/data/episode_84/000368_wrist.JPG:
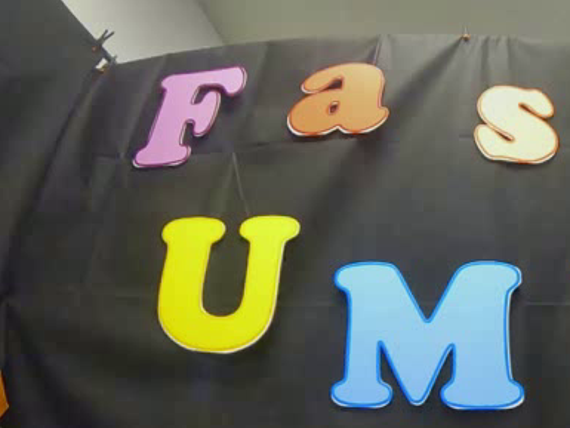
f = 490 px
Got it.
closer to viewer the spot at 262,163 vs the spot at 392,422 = spot at 392,422
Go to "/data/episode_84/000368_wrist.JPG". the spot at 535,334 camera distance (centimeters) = 68.5
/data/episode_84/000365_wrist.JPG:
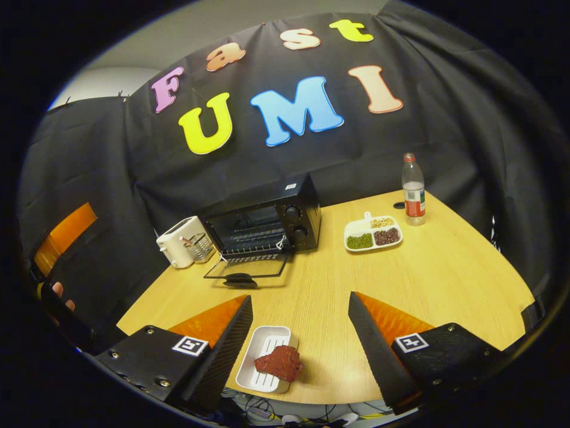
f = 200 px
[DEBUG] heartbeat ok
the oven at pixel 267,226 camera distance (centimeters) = 67.3
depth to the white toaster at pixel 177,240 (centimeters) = 65.3
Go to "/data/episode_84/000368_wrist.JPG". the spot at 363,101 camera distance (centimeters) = 106.2
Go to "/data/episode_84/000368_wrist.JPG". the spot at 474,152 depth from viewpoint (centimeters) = 89.7
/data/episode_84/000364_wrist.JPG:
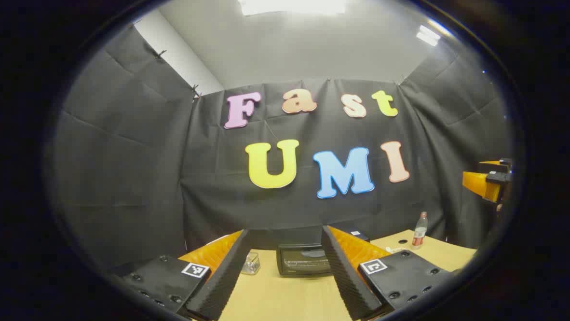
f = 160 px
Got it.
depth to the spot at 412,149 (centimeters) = 88.3
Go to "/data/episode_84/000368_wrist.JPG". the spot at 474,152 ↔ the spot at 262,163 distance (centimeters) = 45.7
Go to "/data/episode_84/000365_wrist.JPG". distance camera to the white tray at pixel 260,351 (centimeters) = 24.7
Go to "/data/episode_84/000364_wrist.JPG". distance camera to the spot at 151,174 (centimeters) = 66.7
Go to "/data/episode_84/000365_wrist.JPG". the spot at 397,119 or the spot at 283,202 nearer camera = spot at 283,202
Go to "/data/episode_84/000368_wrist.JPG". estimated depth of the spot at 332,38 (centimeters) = 122.0
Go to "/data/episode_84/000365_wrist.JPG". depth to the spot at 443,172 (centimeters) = 57.9
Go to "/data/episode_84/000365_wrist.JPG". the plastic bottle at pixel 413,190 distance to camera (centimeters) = 38.2
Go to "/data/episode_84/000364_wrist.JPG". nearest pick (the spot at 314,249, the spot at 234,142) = spot at 314,249
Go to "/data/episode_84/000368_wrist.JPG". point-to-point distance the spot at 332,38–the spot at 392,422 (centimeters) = 105.4
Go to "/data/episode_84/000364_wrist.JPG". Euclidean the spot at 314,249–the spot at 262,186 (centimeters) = 54.6
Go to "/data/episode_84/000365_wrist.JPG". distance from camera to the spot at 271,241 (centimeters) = 57.2
